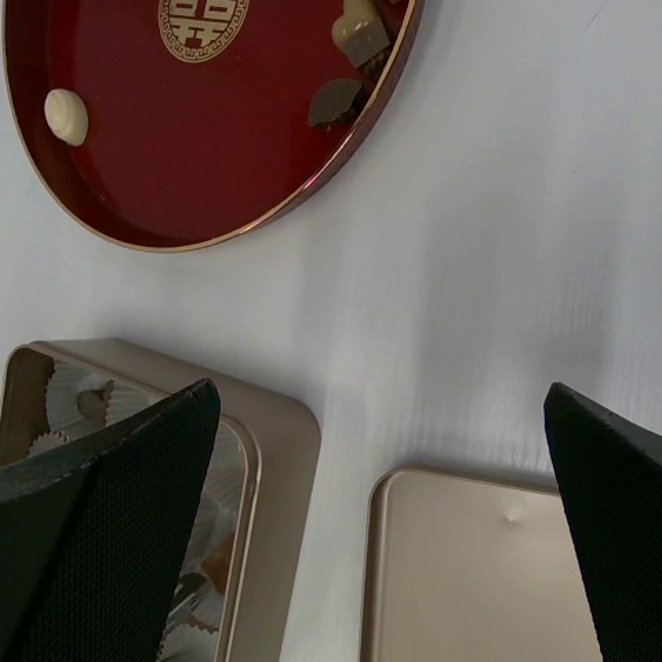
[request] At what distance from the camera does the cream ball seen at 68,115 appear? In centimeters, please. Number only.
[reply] 35.1
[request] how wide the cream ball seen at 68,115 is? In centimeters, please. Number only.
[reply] 2.7
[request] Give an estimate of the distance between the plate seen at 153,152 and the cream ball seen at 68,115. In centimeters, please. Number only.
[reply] 7.2
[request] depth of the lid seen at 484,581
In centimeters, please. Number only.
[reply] 25.8
